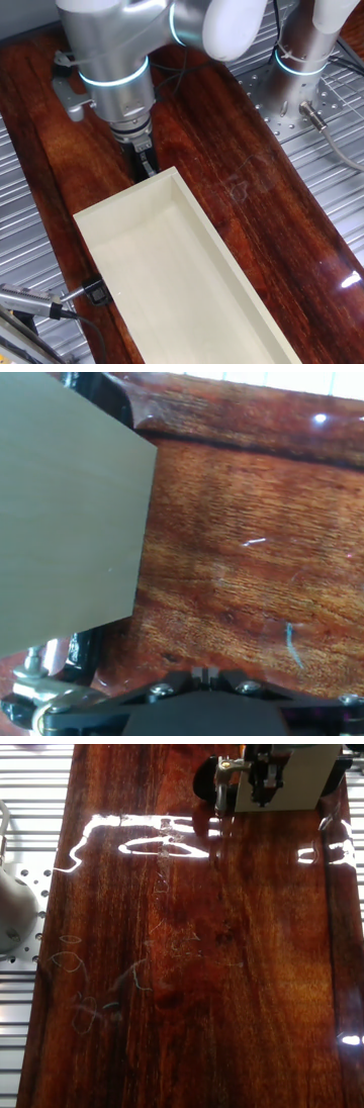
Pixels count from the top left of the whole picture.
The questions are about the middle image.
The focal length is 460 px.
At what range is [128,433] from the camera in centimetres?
38.4

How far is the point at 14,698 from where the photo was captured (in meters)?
0.339

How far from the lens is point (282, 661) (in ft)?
1.352

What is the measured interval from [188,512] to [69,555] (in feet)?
0.488

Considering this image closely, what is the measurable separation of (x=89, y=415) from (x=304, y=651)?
267 mm

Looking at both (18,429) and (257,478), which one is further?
(257,478)

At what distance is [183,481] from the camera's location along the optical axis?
1.449 ft

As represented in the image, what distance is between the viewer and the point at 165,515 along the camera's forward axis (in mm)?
447

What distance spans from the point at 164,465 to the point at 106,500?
0.102m

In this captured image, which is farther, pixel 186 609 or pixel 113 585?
pixel 186 609

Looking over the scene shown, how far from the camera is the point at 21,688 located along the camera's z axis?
0.333 m

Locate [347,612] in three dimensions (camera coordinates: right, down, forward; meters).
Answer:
(0.146, 0.051, 0.395)

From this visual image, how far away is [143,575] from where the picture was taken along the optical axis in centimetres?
45.3

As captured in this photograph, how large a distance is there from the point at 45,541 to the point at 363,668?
0.284 meters

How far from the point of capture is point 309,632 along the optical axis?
40.5 centimetres

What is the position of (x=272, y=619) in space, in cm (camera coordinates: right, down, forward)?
(8.3, 6.0, 41.5)

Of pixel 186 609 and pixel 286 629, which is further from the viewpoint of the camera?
pixel 186 609
